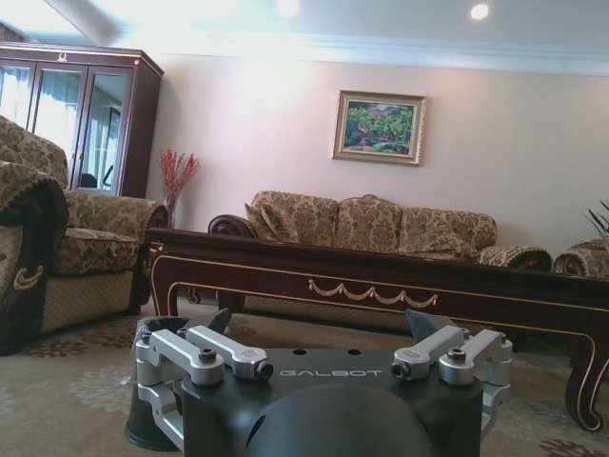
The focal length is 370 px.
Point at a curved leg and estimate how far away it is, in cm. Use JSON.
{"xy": [591, 351], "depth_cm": 124.8}
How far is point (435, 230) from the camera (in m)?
2.91
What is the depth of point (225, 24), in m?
3.53
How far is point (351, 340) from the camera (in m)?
2.15
